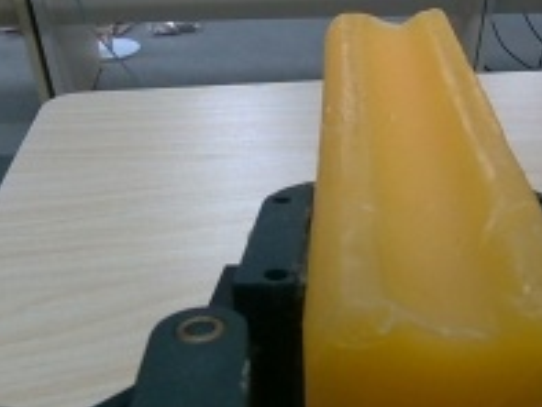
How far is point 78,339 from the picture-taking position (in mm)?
259

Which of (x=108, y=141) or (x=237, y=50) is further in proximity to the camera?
(x=237, y=50)

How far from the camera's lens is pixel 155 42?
2.298 metres

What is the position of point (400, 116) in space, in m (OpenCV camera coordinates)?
(0.022, -0.015, 0.101)

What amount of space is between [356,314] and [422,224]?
1.9cm

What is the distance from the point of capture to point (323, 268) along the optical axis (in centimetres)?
7.2

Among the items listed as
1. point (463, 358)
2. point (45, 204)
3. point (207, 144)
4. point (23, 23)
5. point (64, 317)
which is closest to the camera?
point (463, 358)

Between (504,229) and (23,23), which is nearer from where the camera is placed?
(504,229)

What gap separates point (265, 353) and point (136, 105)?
38.5 centimetres

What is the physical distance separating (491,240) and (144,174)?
0.309m

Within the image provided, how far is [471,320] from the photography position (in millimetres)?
63

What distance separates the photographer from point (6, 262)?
0.302m

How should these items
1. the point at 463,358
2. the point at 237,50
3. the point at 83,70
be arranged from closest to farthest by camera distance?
the point at 463,358, the point at 83,70, the point at 237,50

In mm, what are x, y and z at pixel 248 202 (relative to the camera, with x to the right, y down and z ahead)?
(-11, -1, 337)

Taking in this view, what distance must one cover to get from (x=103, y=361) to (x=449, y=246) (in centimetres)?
20.3

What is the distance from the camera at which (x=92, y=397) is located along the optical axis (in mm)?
234

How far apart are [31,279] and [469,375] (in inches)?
10.39

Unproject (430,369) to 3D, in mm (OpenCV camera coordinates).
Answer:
(17, 18, 62)

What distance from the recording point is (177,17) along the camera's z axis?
1.602 meters

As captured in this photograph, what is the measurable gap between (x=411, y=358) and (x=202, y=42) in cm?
233.5

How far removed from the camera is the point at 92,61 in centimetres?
178.1

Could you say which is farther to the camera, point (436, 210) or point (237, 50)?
point (237, 50)

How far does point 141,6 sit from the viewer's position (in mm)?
1577
